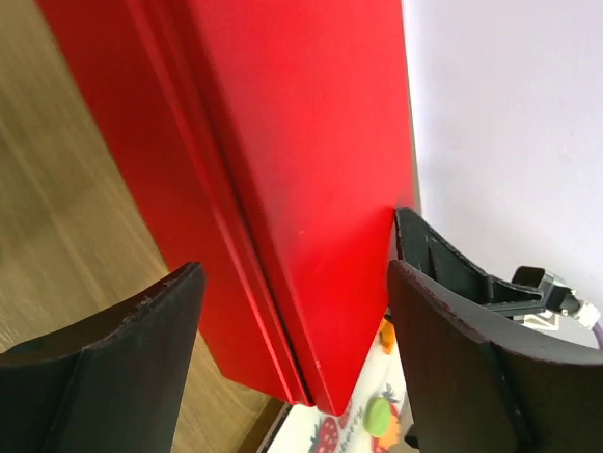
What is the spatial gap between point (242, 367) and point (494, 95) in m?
0.447

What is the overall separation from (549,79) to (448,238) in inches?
10.42

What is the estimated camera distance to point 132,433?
8.9cm

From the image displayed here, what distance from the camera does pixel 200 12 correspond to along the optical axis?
0.127m

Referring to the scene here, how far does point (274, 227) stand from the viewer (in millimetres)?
167

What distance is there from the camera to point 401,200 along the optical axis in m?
0.322

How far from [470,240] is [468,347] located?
0.588 metres

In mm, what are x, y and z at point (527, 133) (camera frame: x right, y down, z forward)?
(280, -116, 500)

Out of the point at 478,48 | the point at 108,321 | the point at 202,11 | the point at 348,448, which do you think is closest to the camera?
the point at 108,321

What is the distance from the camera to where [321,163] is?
19.9cm

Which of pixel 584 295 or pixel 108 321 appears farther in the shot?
pixel 584 295

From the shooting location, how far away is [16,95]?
6.01 inches

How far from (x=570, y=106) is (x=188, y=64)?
1.587ft

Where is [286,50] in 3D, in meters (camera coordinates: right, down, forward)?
(-0.006, -0.073, 0.167)

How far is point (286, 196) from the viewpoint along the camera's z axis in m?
0.174

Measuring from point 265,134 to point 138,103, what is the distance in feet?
0.164

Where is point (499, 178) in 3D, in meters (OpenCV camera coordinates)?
(0.267, -0.066, 0.548)

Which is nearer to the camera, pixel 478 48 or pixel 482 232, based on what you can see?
pixel 478 48

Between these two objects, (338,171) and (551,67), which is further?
(551,67)

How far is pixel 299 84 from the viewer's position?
17.7 cm

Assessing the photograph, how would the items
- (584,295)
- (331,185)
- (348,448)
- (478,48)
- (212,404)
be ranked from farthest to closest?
(584,295)
(478,48)
(348,448)
(212,404)
(331,185)

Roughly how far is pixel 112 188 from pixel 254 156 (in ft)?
0.265

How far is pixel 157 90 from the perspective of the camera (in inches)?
5.67
